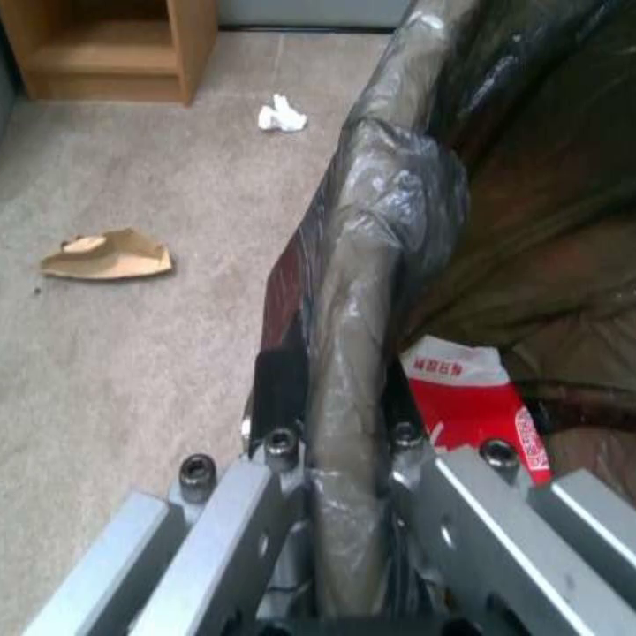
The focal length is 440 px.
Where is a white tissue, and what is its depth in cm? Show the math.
Position in the image: (280, 117)
Endpoints: (264, 106), (293, 131)
Apparent span = sqrt((293 - 264)^2 + (131 - 106)^2) = 38 px
Real span ≈ 9.0 cm
Depth = focal length * real span / apparent span = 440 * 9.0 / 38 = 104.2 cm
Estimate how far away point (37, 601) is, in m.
0.498
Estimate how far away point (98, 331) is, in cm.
71.0
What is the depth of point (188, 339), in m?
0.692
